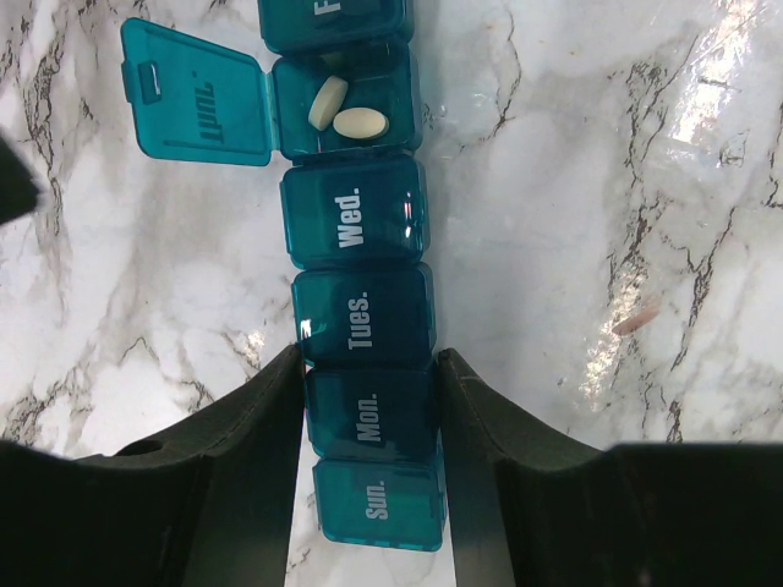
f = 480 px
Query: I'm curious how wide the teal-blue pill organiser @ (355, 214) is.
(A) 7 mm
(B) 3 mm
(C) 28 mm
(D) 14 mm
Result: (C)
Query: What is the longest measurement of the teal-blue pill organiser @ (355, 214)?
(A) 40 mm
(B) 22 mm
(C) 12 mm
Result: (A)
